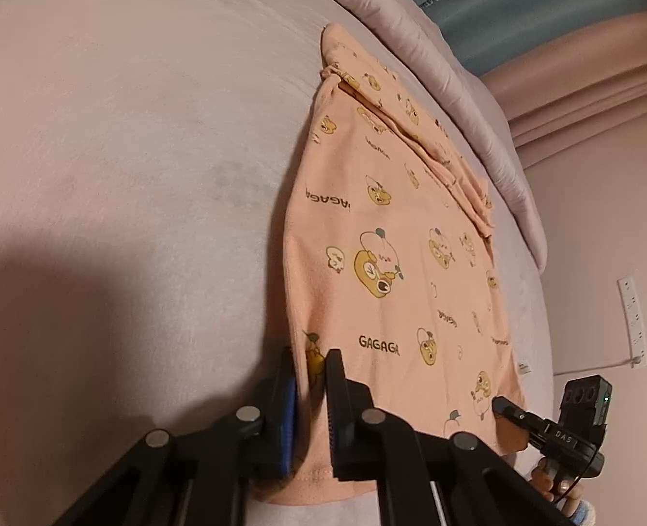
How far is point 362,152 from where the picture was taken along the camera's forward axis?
0.21 m

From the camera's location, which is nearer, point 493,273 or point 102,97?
point 102,97

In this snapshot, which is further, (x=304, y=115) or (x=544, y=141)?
(x=544, y=141)

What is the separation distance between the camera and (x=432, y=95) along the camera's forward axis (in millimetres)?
493

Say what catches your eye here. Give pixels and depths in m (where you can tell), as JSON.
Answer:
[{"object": "small peach shirt", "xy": [395, 276], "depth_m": 0.184}, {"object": "pinkish bedsheet", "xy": [124, 184], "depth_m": 0.095}, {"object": "wall socket strip", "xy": [632, 320]}, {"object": "grey duvet", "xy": [477, 102]}]

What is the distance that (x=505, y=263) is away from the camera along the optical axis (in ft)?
1.52

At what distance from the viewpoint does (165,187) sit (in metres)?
0.11

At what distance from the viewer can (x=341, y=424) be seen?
75mm

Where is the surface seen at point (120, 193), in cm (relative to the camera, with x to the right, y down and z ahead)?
(-7.8, -2.8, 9.4)

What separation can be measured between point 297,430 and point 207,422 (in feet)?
0.11

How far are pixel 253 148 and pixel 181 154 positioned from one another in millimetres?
42

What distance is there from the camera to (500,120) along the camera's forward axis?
94.2cm

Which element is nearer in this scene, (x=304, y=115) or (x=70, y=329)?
(x=70, y=329)

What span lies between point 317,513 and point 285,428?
7.1 centimetres

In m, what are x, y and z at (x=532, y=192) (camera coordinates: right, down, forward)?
(1.115, -0.399, 1.280)

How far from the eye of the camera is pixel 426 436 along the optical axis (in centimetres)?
7.1

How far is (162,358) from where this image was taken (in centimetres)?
8.8

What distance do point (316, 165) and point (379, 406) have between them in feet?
0.45
